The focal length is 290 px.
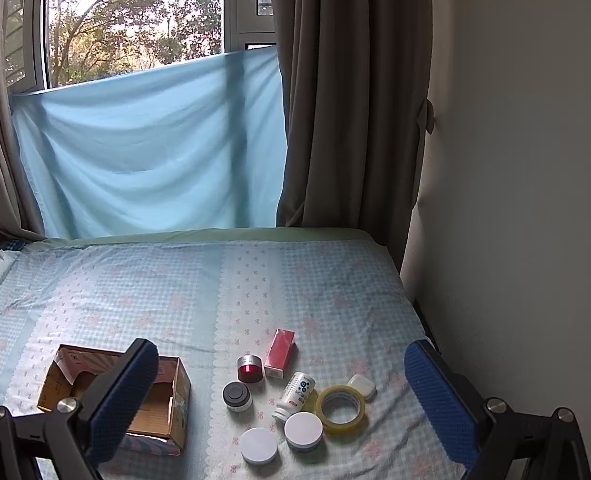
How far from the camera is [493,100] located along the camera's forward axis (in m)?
0.53

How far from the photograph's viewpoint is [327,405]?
20.40 inches

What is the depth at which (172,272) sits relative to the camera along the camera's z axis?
2.730ft

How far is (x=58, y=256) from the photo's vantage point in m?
0.86

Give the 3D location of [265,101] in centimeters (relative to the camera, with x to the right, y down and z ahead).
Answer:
(-10.4, -51.9, 100.0)

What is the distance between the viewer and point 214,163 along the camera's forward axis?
111.0 cm

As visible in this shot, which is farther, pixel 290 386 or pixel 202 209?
pixel 202 209

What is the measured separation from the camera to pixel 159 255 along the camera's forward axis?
2.918ft

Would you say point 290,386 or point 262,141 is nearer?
point 290,386

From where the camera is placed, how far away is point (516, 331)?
0.49 m

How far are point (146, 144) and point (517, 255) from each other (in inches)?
50.32

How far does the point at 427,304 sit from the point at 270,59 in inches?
40.45

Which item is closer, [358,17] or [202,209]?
[358,17]

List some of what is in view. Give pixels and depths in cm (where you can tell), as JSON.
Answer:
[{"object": "open empty cardboard box", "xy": [165, 403]}, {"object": "bed", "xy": [165, 296], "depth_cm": 74.9}, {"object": "dark jar", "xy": [237, 397], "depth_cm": 49.0}, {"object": "wall", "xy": [541, 220]}, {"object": "small white case", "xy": [361, 385], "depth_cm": 53.7}, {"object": "red box", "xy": [280, 353], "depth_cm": 58.4}]

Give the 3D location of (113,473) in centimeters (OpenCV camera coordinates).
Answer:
(-34.5, 44.2, 33.6)

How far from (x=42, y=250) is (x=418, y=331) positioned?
55.74 inches

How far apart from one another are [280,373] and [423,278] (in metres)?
0.64

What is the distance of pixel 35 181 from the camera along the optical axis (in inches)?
39.33
